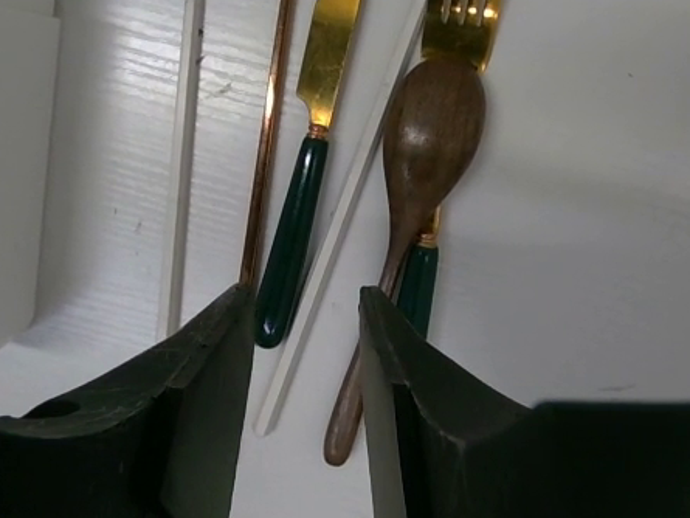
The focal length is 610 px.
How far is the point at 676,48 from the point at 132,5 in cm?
18.7

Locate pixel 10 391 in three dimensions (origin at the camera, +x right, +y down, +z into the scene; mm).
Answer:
(-144, 57, 260)

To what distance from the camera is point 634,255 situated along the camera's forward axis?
0.22 meters

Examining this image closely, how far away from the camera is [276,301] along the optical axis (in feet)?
0.75

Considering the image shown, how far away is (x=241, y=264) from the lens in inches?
9.20

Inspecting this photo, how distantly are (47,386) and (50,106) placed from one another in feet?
0.39

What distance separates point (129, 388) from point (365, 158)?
146 millimetres

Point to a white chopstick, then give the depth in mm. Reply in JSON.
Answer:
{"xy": [343, 217], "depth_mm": 222}

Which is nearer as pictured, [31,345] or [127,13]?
[127,13]

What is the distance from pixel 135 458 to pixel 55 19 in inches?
7.91

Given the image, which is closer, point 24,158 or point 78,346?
point 24,158

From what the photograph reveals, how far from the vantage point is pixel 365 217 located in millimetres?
224

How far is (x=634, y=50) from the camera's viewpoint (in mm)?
199

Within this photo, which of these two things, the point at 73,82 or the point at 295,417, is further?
the point at 295,417

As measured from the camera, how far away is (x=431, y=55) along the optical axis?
7.98 inches

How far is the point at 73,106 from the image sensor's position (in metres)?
0.22

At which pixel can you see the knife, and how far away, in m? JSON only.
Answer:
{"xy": [340, 8], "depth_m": 0.201}

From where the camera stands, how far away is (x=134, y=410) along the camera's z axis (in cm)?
7.4

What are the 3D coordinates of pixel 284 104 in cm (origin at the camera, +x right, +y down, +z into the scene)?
(-2.2, -5.5, 21.5)
